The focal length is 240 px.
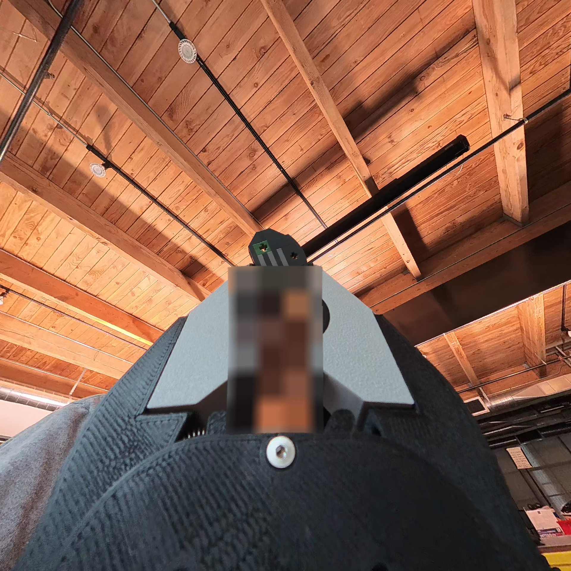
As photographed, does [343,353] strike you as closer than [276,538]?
No

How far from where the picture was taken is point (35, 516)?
0.226m

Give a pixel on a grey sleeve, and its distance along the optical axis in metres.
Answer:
[31,448], 0.258 metres

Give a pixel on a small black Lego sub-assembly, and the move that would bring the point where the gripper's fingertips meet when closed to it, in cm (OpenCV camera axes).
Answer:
(279,247), offset (-0.2, -1.1, -0.1)

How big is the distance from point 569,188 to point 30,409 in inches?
322.54

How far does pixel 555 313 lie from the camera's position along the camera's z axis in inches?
174.92

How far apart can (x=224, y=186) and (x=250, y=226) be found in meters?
0.502

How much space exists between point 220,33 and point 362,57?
3.630 ft

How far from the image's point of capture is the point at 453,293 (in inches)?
116.64

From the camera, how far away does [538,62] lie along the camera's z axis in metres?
2.054

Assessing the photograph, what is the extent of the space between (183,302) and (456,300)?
3.587 m

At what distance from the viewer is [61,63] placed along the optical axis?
182.7 centimetres

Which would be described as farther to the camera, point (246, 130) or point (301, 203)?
point (301, 203)

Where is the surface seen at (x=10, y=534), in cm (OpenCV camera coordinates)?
(-24.3, 22.0, 21.2)

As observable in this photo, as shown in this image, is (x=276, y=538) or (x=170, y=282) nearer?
(x=276, y=538)

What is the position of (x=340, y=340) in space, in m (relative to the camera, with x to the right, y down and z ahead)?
(0.019, 0.019, 0.082)

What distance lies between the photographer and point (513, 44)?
5.725 ft

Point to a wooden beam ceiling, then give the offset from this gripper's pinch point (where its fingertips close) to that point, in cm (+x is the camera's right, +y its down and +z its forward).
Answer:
(185, 154), offset (-89.0, -115.1, 198.1)

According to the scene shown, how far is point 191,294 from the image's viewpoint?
3093mm

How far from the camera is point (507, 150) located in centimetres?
232.9
